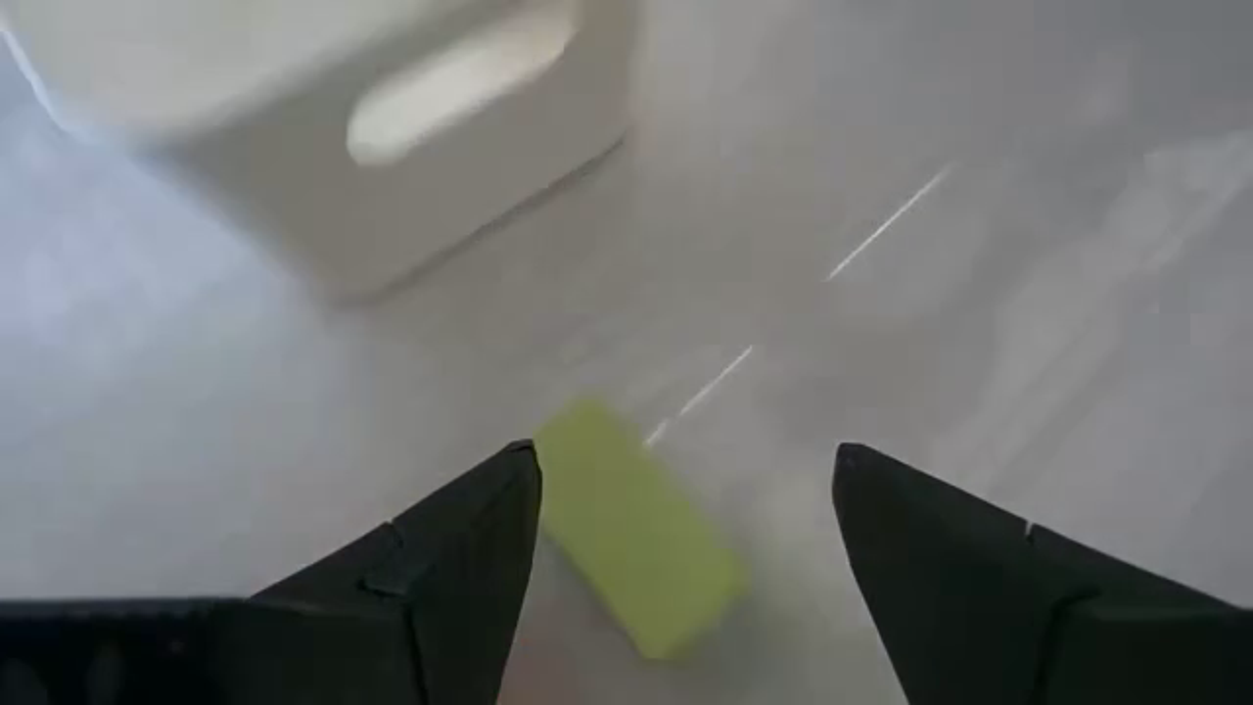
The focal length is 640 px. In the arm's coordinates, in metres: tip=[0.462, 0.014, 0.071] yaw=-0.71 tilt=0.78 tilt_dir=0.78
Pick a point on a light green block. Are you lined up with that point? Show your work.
Light green block: pixel (637, 527)
Spot straight below the gripper: (662, 518)
Error right in the image ≈ -0.006 m
Error up in the image ≈ -0.002 m
Image right, in the arm's axes = (cos(yaw), sin(yaw)) = (cos(-0.71), sin(-0.71)) = (0.758, -0.652)
Image up, in the arm's axes = (-sin(yaw), cos(yaw)) = (0.652, 0.758)
Move = error right · image right + error up · image up = -0.006 · (0.758, -0.652) + (-0.002) · (0.652, 0.758) = (-0.006, 0.002) m
New position = tip + move = (0.462, 0.014) + (-0.006, 0.002) = (0.456, 0.016) m
Distance to move = √((-0.006)² + 0.002²) = 0.006 m
Lined up (within 0.02 m)? 0.006 < 0.02, so yes
